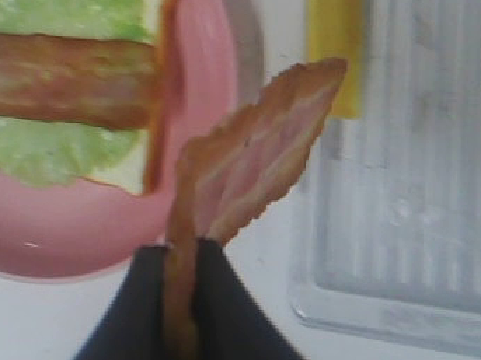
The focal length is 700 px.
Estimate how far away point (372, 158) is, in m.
0.340
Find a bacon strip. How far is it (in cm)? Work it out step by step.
Pixel: (39, 77)
Edge pixels: (38, 120), (44, 35)
Apparent size = √((44 - 38)² + (120 - 35)²) = 85 px
Actual size ≈ 4.3 cm
Distance = focal length · actual size / apparent size = 700 · 4.3 / 85 = 35.4 cm
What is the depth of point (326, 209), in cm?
34.3
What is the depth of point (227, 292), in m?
0.098
